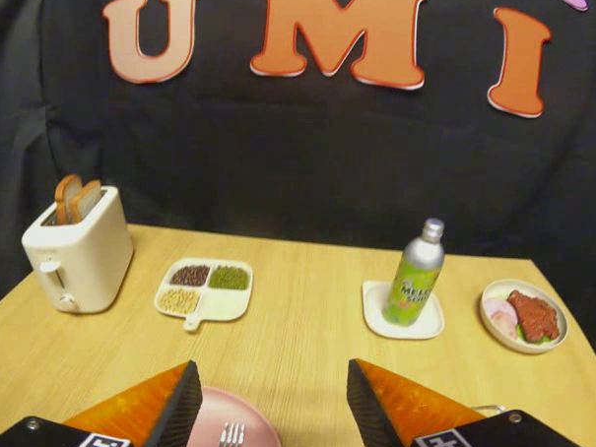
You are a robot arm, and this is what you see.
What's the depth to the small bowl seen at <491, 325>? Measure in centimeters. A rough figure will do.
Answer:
46
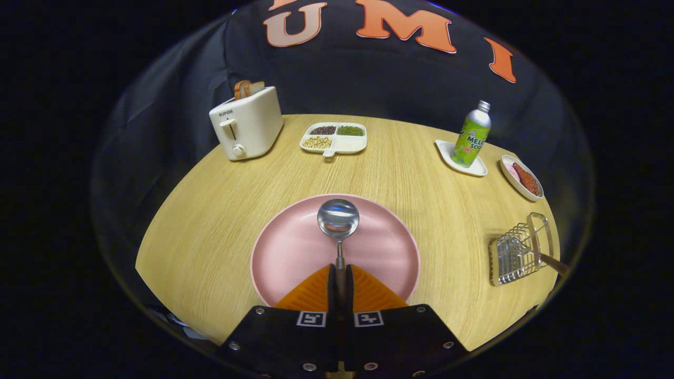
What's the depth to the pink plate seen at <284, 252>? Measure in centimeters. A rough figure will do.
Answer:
21
